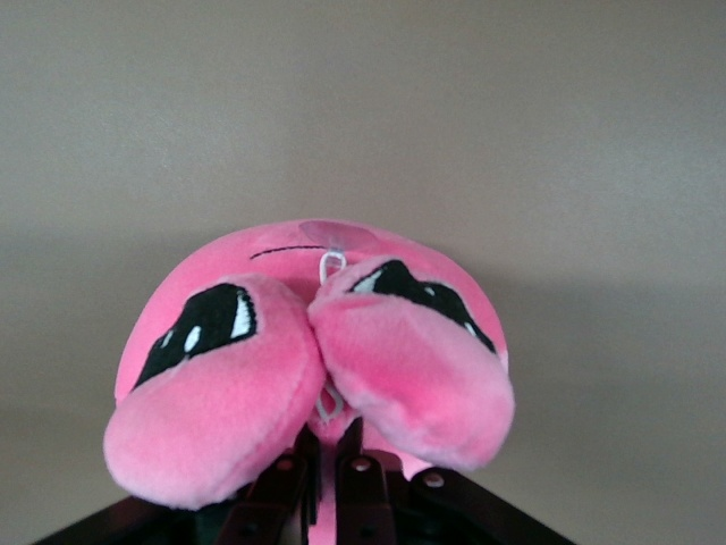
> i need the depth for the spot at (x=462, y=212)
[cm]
about 26.8 centimetres
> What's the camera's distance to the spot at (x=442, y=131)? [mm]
about 262 millimetres
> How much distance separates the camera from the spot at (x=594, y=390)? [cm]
about 28.1 centimetres
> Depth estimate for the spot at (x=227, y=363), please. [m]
about 0.106 metres
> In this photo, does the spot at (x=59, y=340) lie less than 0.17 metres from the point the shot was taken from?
no
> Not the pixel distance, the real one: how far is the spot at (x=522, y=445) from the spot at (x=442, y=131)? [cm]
about 20.7 centimetres
